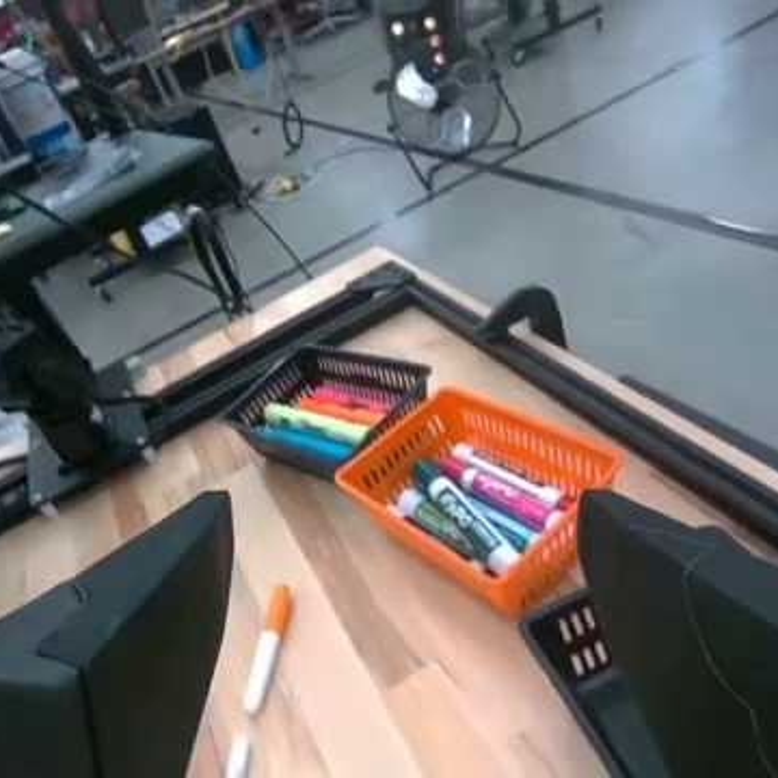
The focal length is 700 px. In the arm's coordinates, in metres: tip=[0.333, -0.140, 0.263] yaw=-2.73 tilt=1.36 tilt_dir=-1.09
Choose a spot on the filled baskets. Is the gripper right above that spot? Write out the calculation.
Filled baskets: at (476, 487)
Where the gripper would land: below the picture
Error right in the picture: about 0.007 m
Error up in the picture: about 0.274 m
Picture right, in the arm's axes = (cos(yaw), sin(yaw)) = (cos(-2.73), sin(-2.73)) = (-0.916, -0.400)
Picture up, in the arm's axes = (-sin(yaw), cos(yaw)) = (0.400, -0.916)
Move = error right * picture right + error up * picture up = 0.007 * (-0.916, -0.400) + 0.274 * (0.400, -0.916) = (0.103, -0.254) m
Goal = tip + move = (0.333, -0.140) + (0.103, -0.254) = (0.436, -0.394) m
Distance to move = sqrt(0.103^2 + (-0.254)^2) = 0.274 m
Lined up (within 0.02 m)? 0.274 >= 0.02, so no
